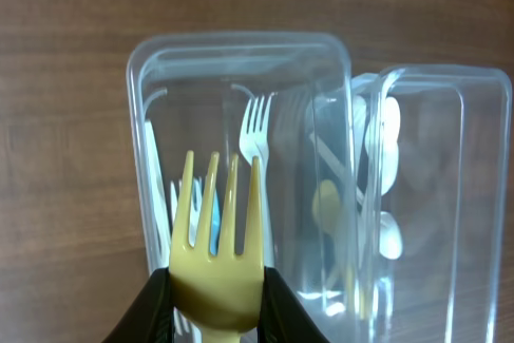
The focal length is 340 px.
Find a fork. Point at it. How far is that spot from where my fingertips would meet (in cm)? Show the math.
Where the fingertips would meet: pixel (216, 285), depth: about 9.5 cm
Fork: pixel (215, 281), depth: about 8.9 cm
Ahead = object depth - fingertip depth = 8.9 - 9.5 = -0.6 cm
Right of the fingertips: about 0.0 cm
Down from the fingertips: about -0.4 cm
Distance = sqrt(ahead^2 + right^2 + down^2) = sqrt((-0.6)^2 + 0.0^2 + (-0.4)^2) = 0.7 cm
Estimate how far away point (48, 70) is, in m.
0.238
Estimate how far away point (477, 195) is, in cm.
40.9
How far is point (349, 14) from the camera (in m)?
0.319
